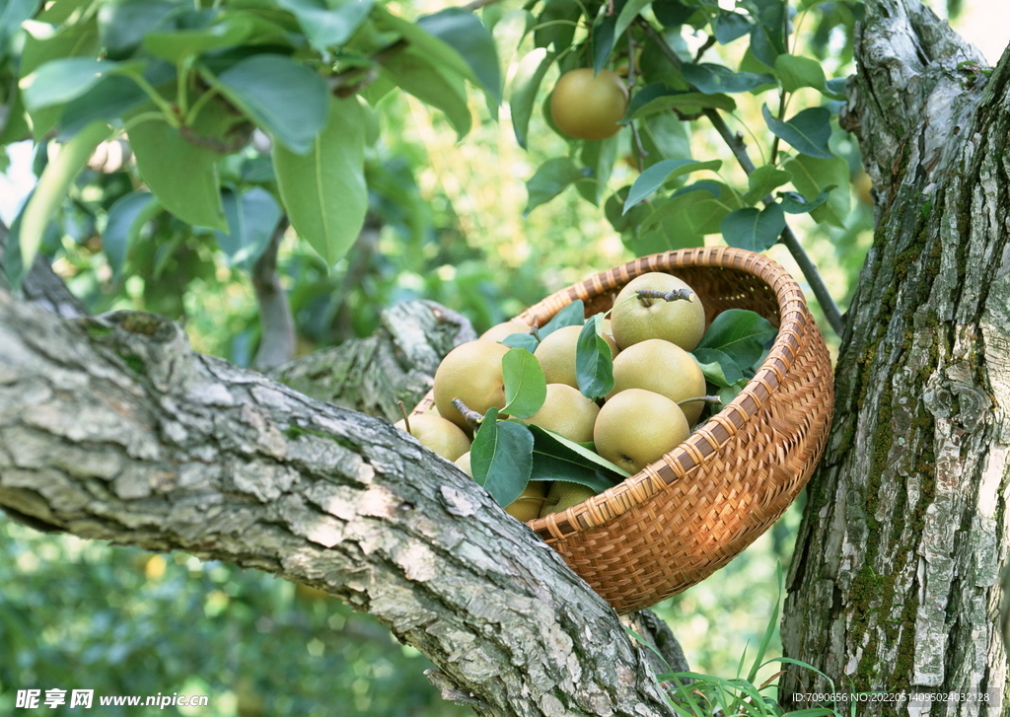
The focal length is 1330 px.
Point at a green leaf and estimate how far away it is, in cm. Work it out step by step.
Position in the image: (326, 181)
Edge pixels: (326, 264), (336, 99)
Apparent size = √((336 − 326)² + (264 − 99)²) = 165 px
Physical size ≈ 11.9 cm
Depth = focal length × physical size / apparent size = 1330 × 11.9 / 165 = 95.9 cm
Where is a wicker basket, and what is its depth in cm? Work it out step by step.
Position in the image: (715, 457)
Edge pixels: (627, 610), (779, 265)
Apparent size = √((779 − 627)² + (610 − 265)²) = 377 px
Physical size ≈ 30.7 cm
Depth = focal length × physical size / apparent size = 1330 × 30.7 / 377 = 108.3 cm
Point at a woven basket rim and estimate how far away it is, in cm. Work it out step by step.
Position in the image: (713, 424)
Edge pixels: (555, 539), (765, 256)
Apparent size = √((765 − 555)² + (539 − 256)²) = 352 px
Physical size ≈ 28.0 cm
Depth = focal length × physical size / apparent size = 1330 × 28.0 / 352 = 105.8 cm
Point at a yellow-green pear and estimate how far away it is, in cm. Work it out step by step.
Position in the image: (638, 428)
Edge pixels: (593, 440), (683, 416)
Apparent size = √((683 − 593)² + (440 − 416)²) = 93 px
Physical size ≈ 7.6 cm
Depth = focal length × physical size / apparent size = 1330 × 7.6 / 93 = 108.7 cm
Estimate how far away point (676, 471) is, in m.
1.030
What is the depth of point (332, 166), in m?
0.945
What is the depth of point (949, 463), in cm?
109.6
